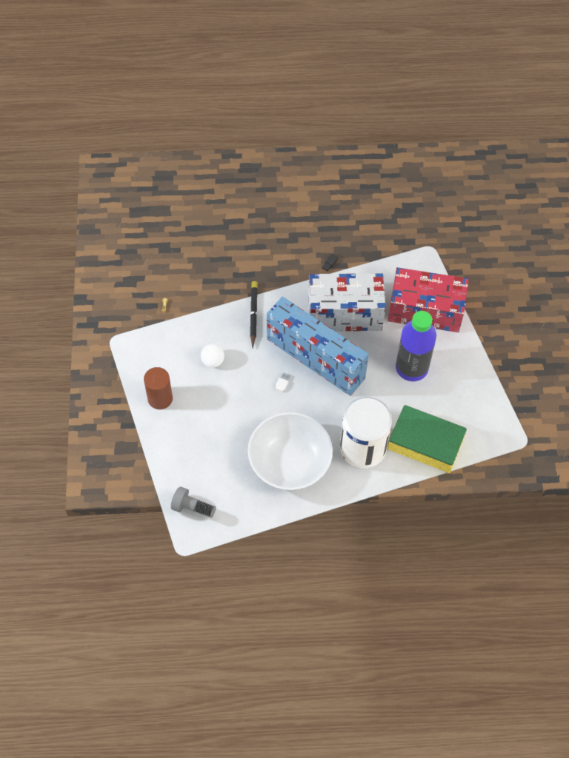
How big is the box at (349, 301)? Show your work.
Real size ≈ 12.4 cm
Edges: (308, 303), (384, 301)
Apparent size = sqrt((384 - 308)^2 + (303 - 301)^2) = 76 px
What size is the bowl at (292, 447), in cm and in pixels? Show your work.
Real size ≈ 12.7 cm
Edges: (261, 479), (318, 422)
Apparent size = sqrt((318 - 261)^2 + (479 - 422)^2) = 81 px
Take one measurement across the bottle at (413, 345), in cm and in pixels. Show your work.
Real size ≈ 5.3 cm
Edges: (399, 342), (433, 349)
Apparent size = sqrt((433 - 399)^2 + (349 - 342)^2) = 35 px
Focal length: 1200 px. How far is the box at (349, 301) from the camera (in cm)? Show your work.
Distance = focal length * real size / apparent size = 1200 * 12.4 / 76 = 195.8 cm
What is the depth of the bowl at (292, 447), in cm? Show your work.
Distance = focal length * real size / apparent size = 1200 * 12.7 / 81 = 188.1 cm
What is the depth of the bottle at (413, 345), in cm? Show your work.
Distance = focal length * real size / apparent size = 1200 * 5.3 / 35 = 181.7 cm
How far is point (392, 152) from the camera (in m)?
2.192
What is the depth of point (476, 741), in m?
2.321
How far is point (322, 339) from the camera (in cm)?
190.3
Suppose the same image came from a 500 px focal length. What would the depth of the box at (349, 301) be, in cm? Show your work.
Distance = focal length * real size / apparent size = 500 * 12.4 / 76 = 81.6 cm
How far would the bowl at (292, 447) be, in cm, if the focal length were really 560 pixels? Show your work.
Distance = focal length * real size / apparent size = 560 * 12.7 / 81 = 87.8 cm
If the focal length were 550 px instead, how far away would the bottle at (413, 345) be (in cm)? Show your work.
Distance = focal length * real size / apparent size = 550 * 5.3 / 35 = 83.3 cm
